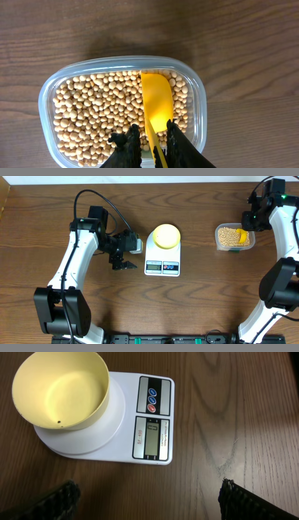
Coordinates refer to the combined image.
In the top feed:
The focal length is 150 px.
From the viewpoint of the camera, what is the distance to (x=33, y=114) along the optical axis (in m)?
0.224

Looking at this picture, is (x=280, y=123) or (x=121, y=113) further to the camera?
(x=280, y=123)

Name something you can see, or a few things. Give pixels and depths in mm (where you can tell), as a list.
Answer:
- clear container [46,93]
- yellow scoop [156,105]: 146 mm

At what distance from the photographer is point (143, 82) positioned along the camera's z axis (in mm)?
153

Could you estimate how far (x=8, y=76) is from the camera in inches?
8.38

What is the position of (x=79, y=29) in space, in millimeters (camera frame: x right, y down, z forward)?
(-91, -71, 198)

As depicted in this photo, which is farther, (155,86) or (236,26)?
(236,26)

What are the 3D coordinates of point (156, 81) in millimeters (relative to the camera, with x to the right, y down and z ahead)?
(8, -2, 150)

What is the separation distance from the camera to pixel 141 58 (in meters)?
0.138

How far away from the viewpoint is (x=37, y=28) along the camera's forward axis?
19.9 cm

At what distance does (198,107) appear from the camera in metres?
0.143

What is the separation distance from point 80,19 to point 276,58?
0.873 feet

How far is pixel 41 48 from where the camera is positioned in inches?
8.04

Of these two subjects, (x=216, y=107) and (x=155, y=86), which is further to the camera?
(x=216, y=107)

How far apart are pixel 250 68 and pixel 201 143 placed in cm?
13.1

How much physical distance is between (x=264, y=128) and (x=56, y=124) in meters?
0.275

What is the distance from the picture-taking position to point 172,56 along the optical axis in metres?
0.204

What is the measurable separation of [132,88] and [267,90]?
0.190 meters
